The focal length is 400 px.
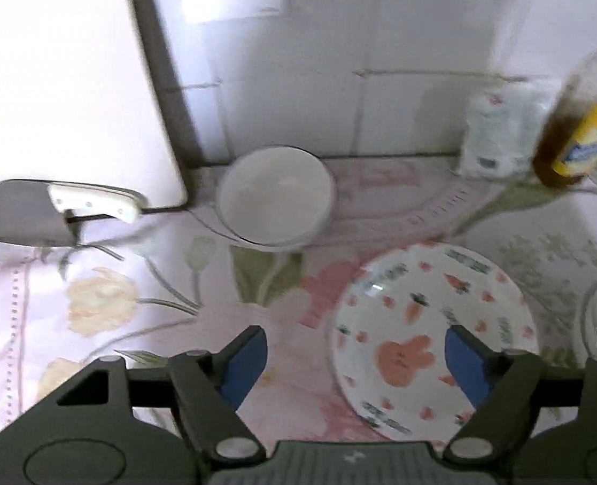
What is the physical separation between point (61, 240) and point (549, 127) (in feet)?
2.12

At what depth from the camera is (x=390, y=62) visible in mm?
370

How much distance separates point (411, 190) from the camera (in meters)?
0.47

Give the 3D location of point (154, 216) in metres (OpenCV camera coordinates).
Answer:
(-0.174, -0.031, 0.458)

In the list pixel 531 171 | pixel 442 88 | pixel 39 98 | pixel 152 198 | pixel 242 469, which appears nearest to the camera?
pixel 242 469

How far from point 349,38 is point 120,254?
0.34m

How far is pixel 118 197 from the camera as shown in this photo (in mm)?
412

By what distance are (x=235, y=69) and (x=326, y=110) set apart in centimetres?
11.5

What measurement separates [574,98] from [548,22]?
124mm

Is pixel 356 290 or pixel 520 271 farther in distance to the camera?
pixel 520 271

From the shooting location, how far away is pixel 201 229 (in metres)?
0.45

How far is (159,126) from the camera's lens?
36.2 cm

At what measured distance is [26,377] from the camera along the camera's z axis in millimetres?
372

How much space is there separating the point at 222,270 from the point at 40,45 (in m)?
0.30

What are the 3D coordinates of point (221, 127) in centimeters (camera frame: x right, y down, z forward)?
(-9.1, -13.2, 44.2)

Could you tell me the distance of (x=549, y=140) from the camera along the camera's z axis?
442mm

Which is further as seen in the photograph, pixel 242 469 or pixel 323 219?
pixel 323 219

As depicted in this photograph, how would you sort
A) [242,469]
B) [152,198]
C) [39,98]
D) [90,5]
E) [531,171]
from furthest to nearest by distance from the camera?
1. [531,171]
2. [152,198]
3. [39,98]
4. [90,5]
5. [242,469]

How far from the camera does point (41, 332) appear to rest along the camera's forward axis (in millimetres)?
397

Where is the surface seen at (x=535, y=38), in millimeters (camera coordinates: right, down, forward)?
(243, -219, 327)

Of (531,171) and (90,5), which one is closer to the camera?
(90,5)

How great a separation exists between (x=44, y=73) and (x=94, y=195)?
152 millimetres

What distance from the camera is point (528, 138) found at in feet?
1.37
